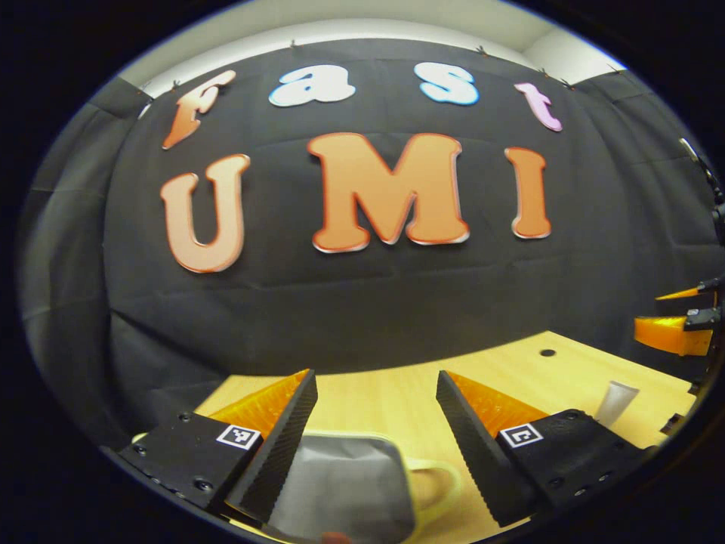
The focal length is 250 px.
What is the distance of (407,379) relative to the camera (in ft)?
1.970

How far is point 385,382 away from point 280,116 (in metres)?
0.881

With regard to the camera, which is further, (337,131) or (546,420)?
(337,131)

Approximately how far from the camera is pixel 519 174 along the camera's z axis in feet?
1.883

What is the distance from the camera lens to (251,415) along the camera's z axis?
0.086 m

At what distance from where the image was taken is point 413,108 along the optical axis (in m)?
0.507

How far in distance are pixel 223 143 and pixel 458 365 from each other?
100.7 centimetres

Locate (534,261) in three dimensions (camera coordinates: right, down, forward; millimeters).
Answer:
(551, -40, 635)

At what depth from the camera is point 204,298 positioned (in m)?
0.604

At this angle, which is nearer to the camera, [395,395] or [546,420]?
[546,420]

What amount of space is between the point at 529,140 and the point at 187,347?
1.392m

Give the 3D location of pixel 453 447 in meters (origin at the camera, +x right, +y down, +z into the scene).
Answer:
(0.161, 0.366, 0.307)

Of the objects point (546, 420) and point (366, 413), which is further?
point (366, 413)

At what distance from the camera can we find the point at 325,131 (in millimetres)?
515

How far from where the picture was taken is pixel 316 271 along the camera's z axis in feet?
1.946

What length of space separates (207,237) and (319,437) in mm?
603

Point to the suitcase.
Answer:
(346, 483)

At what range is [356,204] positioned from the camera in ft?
1.865
